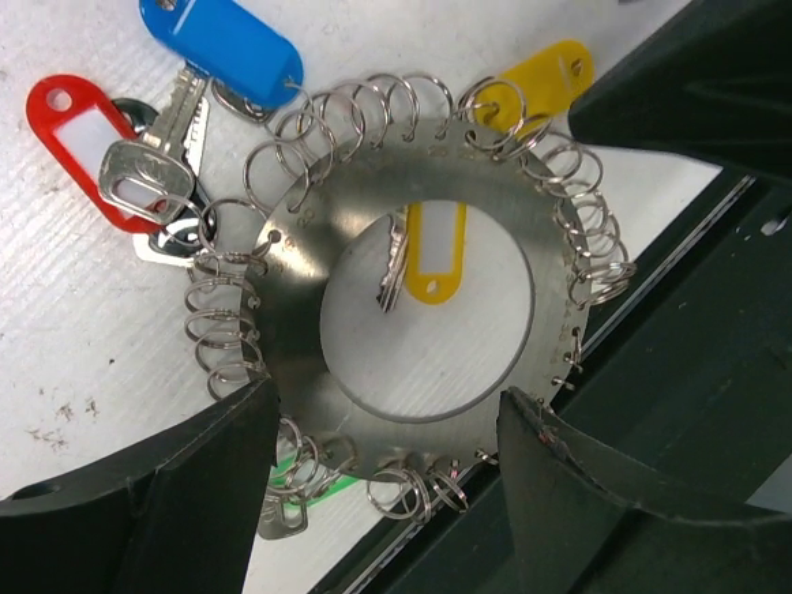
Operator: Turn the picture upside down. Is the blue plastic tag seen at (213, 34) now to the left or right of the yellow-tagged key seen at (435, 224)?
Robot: Right.
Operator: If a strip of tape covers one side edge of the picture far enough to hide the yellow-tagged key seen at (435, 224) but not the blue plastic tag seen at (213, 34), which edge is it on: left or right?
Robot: Right.
